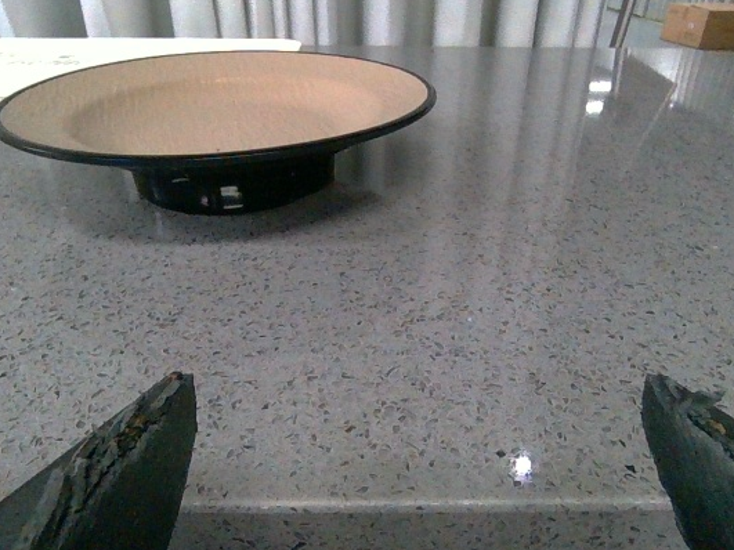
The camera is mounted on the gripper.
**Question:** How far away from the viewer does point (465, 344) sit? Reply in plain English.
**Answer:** In camera coordinates, point (465, 344) has a depth of 18.4 cm.

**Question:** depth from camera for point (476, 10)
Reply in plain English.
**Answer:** The z-distance from the camera to point (476, 10) is 69.3 cm.

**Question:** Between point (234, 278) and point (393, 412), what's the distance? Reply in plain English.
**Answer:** From point (234, 278) to point (393, 412) it is 9.4 cm.

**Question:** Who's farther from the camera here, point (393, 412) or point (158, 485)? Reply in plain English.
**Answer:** Of the two, point (393, 412) and point (158, 485), the farther is point (393, 412).

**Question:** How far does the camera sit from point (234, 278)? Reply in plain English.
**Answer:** The camera depth at point (234, 278) is 21.9 cm.

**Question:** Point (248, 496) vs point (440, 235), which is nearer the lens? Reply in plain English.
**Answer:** Of point (440, 235) and point (248, 496), the one nearer the lens is point (248, 496).

